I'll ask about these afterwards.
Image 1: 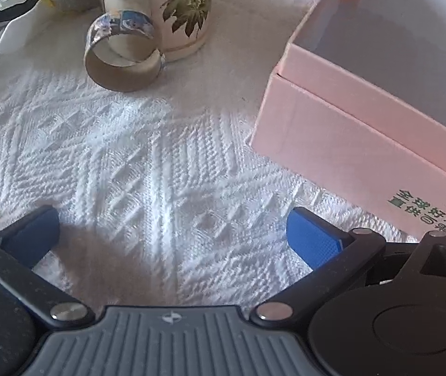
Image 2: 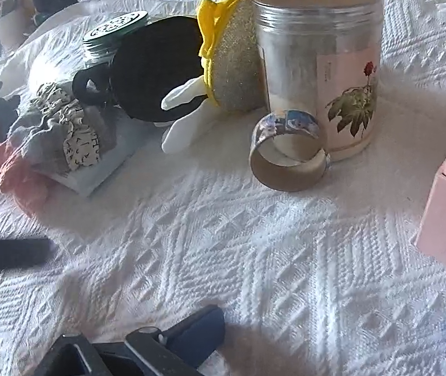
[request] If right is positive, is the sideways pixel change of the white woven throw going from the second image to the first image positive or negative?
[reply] Negative
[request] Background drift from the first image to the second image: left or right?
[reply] Right
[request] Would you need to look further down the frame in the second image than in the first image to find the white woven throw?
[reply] Yes
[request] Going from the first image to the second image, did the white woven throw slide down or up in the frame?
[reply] Down
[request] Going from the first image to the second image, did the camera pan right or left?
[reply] Left
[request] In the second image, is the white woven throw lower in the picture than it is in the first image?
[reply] Yes
